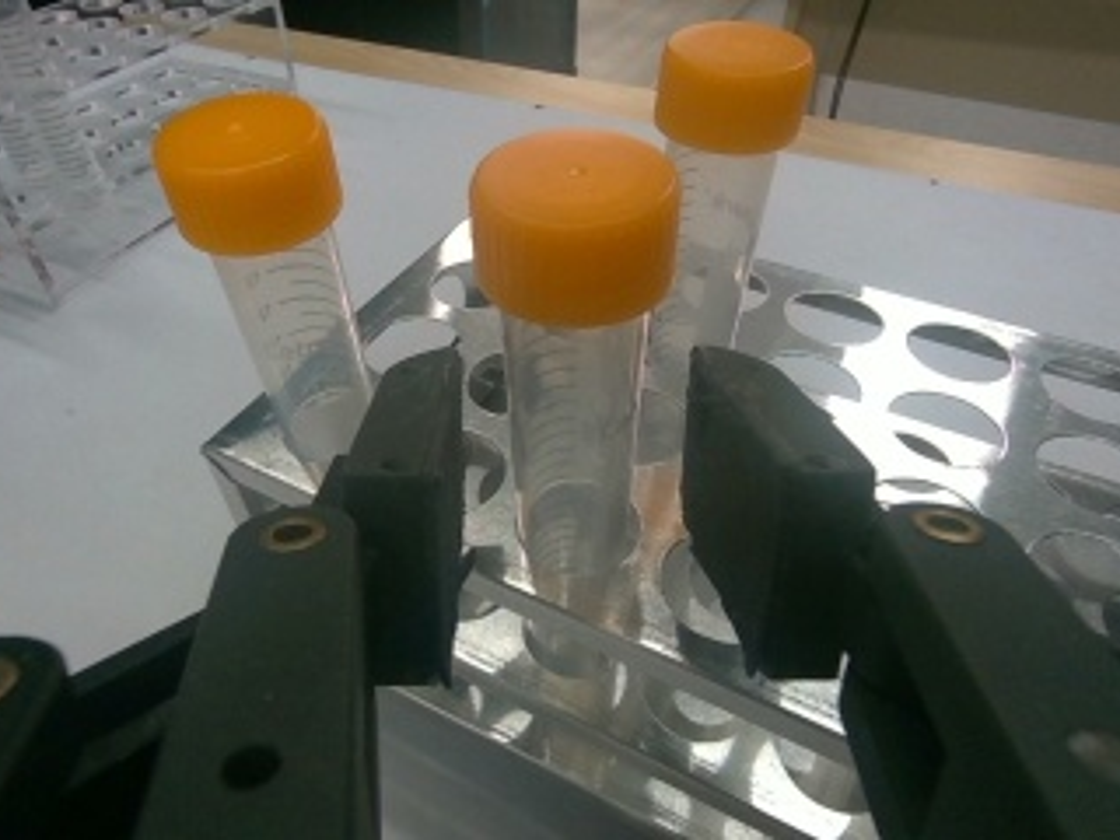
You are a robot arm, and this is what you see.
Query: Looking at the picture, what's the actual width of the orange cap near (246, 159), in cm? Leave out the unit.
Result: 1.9
